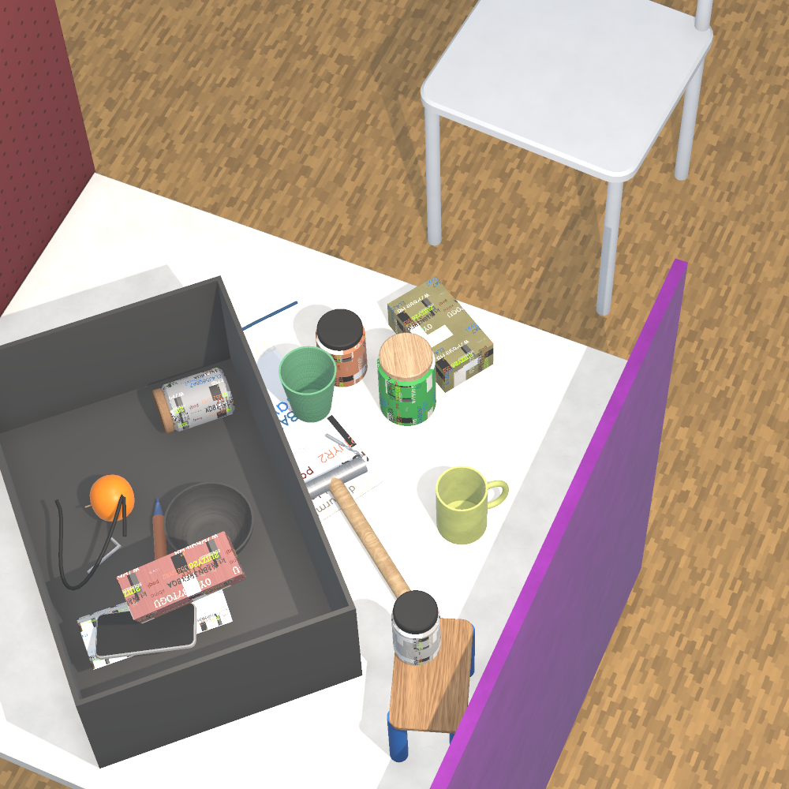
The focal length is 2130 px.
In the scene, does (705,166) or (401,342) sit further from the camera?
(705,166)

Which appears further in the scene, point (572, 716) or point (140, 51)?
point (140, 51)

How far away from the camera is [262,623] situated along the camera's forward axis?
3.16 meters

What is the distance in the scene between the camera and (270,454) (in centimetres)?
329.0

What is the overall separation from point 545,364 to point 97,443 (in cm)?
71.7

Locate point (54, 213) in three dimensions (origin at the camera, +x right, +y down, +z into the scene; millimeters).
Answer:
(-564, -300, 3536)

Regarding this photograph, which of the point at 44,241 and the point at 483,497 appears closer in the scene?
the point at 483,497

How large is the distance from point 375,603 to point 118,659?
1.277 feet

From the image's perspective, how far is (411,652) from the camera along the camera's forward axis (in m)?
2.93

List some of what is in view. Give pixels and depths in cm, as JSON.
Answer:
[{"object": "box", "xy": [181, 577], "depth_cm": 292.5}, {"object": "jar", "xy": [344, 345], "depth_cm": 327.5}]

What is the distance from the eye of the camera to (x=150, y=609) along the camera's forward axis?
291.8cm

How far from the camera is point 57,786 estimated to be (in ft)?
12.34

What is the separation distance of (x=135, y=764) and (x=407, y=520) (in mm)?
552

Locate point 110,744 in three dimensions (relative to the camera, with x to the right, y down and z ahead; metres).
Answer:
(-0.398, 0.491, 2.994)

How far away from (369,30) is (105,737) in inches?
84.83

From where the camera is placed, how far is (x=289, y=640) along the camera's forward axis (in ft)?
9.61

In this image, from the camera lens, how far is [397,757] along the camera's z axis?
9.923 ft

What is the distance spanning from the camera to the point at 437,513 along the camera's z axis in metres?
3.19
